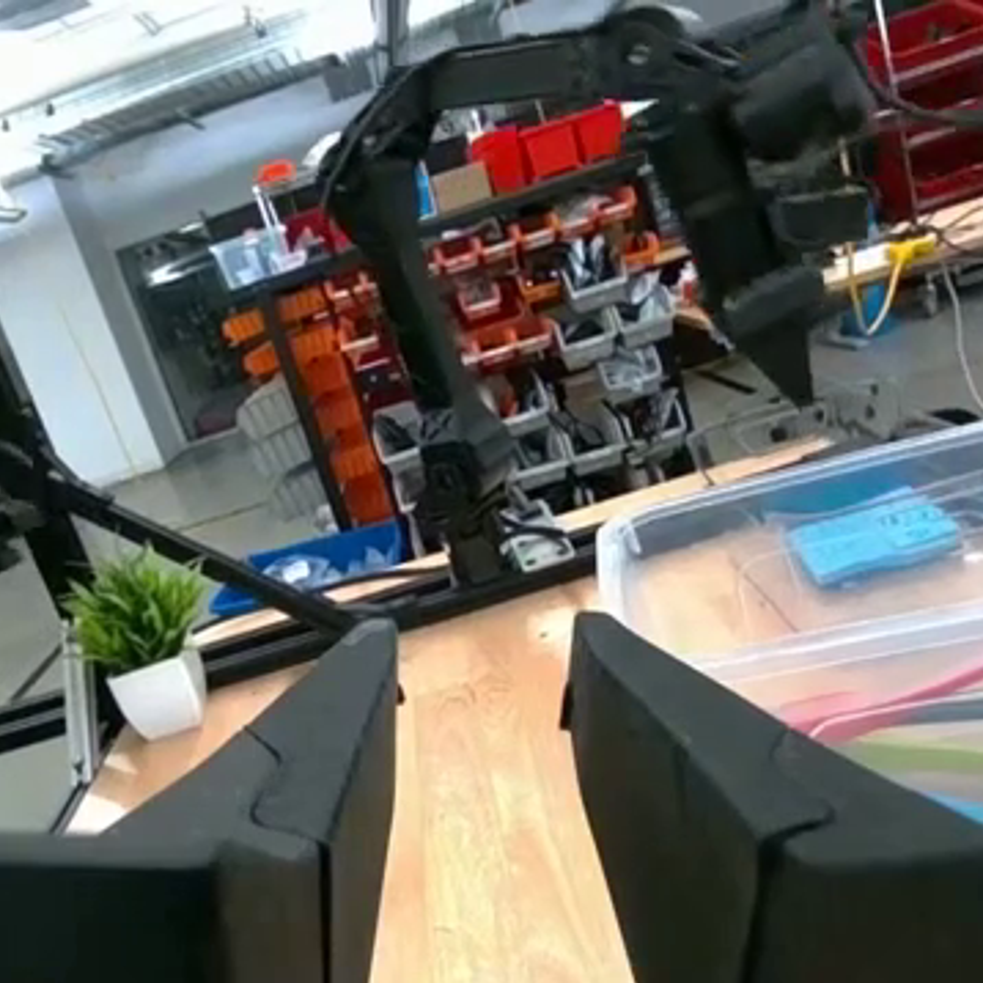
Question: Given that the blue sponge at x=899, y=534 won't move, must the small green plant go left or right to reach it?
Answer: right

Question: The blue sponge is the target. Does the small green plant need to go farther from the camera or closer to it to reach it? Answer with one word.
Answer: closer

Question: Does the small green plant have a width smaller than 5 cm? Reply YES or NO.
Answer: NO

